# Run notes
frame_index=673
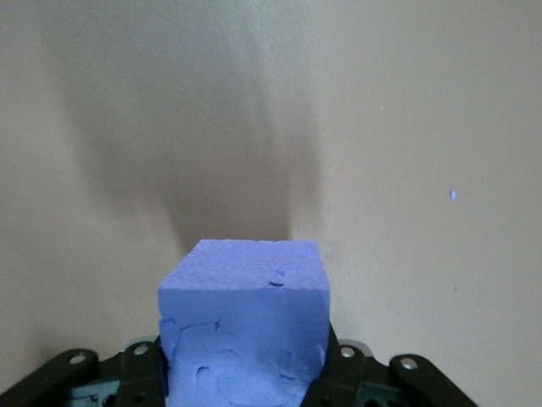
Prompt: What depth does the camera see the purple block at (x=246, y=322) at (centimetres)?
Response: around 11.1 cm

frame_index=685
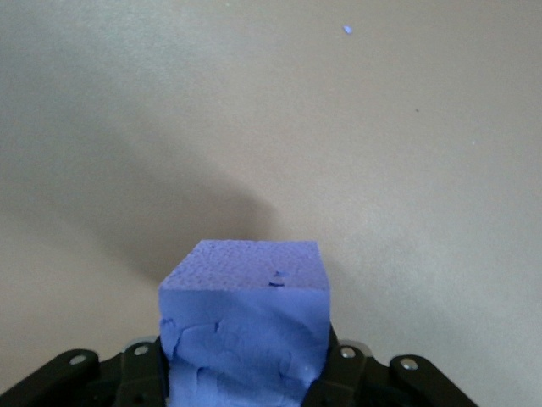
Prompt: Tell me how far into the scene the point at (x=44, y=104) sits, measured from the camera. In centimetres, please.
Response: around 19.4 cm

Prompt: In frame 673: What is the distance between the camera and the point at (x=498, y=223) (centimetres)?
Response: around 21.4 cm

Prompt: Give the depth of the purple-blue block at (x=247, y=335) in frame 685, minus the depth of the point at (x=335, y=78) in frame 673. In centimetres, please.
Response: -8.1 cm

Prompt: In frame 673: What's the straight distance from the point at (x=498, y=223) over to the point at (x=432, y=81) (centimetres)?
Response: around 10.2 cm

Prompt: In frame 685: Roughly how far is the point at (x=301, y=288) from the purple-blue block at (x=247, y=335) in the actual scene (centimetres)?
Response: around 2.5 cm

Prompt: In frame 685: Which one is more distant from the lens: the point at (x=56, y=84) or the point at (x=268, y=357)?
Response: the point at (x=56, y=84)

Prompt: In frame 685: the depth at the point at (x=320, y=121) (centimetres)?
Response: around 20.5 cm

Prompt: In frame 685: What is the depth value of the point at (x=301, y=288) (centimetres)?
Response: around 11.0 cm

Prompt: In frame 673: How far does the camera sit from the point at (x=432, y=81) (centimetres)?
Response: around 19.5 cm

